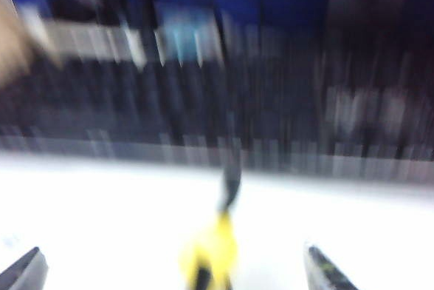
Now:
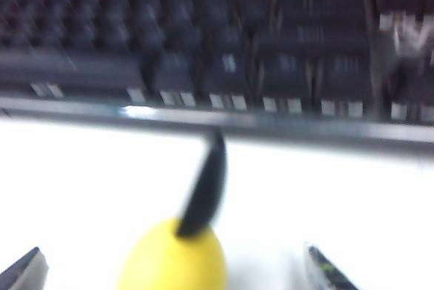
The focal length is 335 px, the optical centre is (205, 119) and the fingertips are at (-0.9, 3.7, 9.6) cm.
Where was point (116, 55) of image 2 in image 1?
[151, 111]
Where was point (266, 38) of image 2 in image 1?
[254, 103]
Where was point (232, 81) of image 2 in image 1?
[232, 128]
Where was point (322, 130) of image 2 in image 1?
[293, 160]
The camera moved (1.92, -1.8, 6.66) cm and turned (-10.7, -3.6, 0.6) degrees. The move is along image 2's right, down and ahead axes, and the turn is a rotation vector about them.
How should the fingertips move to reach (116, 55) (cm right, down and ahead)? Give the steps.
In image 1: (151, 111)
Lens distortion: small
With the camera's turn undone = (151, 111) rotated by (10.7, 3.6, -0.6) degrees = (171, 48)
Parallax in x = 171 - 116 = 55 px
Pixels from centre = 171 - 205 = -34 px
Depth = (focal length * move right - pixels from centre * move ahead) / parallax = (335 * 1.92 - (-34) * 6.66) / 55 = (643.2 - (-226.44)) / 55 = 869.64 / 55 = 15.8 cm
Right of the camera = (x - centre x) * depth / focal length = (116 - 205) * 15.8 / 335 = -4.2 cm
Down from the camera = (y - centre y) * depth / focal length = (55 - 119) * 15.8 / 335 = -3.0 cm
From the fingertips = (right, down, depth) - fingertips = (-4.2, -3.0, 15.8) - (-0.9, 3.7, 9.6) = (-3.3, -6.7, 6.2) cm
Between the fingers? no
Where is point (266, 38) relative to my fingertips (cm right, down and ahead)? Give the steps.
In image 1: (254, 103)
Lens distortion: small
With the camera's turn undone = (254, 103) rotated by (10.7, 3.6, -0.6) degrees = (277, 38)
Parallax in x = 277 - 266 = 11 px
Pixels from centre = 277 - 205 = 72 px
Depth = (focal length * move right - pixels from centre * move ahead) / parallax = (335 * 1.92 - 72 * 6.66) / 11 = (643.2 - 479.52) / 11 = 163.68 / 11 = 14.9 cm
Right of the camera = (x - centre x) * depth / focal length = (266 - 205) * 14.9 / 335 = 2.7 cm
Down from the camera = (y - centre y) * depth / focal length = (38 - 119) * 14.9 / 335 = -3.6 cm
From the fingertips = (right, down, depth) - fingertips = (2.7, -3.6, 14.9) - (-0.9, 3.7, 9.6) = (3.6, -7.3, 5.3) cm
Between the fingers? no
